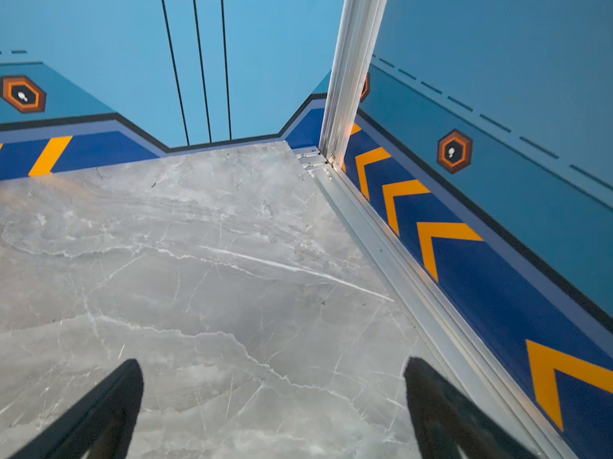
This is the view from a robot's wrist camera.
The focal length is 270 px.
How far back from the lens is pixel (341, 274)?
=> The camera is 32.2 cm from pixel (341, 274).
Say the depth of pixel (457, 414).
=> Somewhere near 7.5 cm.
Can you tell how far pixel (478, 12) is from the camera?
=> It's about 28.1 cm away.
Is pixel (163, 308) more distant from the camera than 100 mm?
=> yes
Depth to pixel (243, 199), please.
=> Somewhere near 38.1 cm.
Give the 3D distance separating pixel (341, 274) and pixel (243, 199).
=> Somewhere around 17.0 cm.
